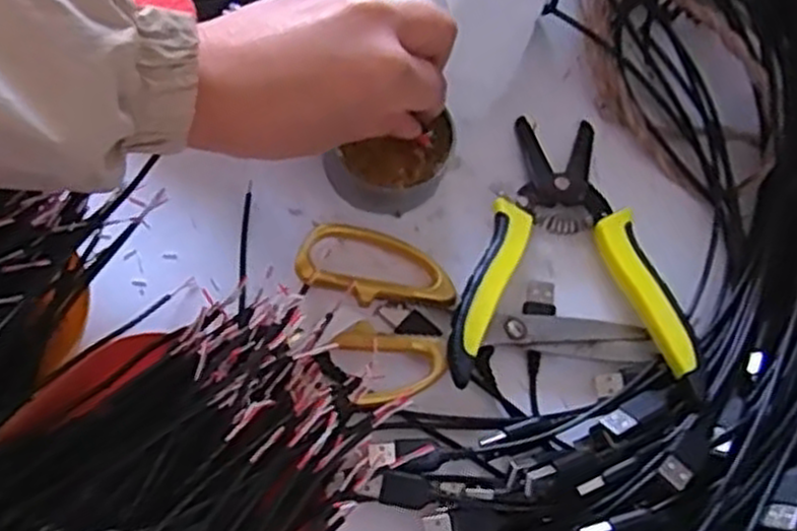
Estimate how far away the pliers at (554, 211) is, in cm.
39.2
